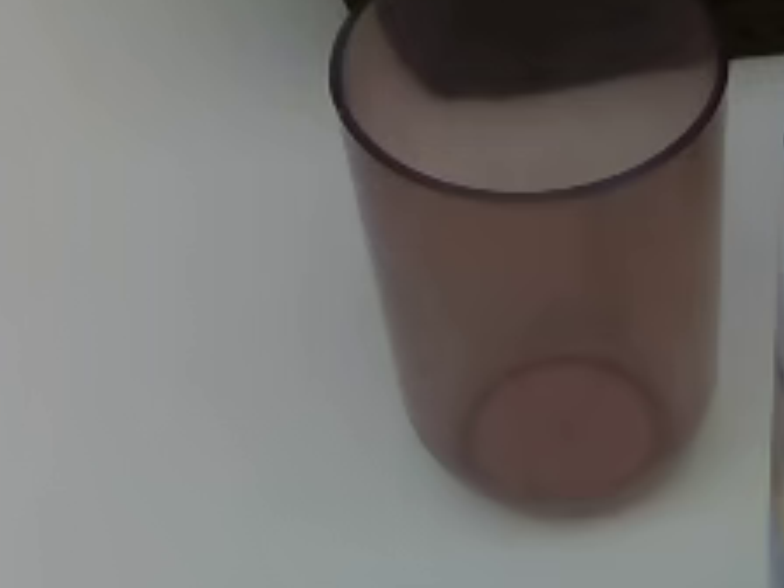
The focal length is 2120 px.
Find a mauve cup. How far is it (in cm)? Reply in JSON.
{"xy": [526, 89], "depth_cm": 40.9}
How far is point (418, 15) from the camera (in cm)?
38.5
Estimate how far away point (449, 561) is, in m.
0.432
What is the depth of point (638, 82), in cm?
39.5
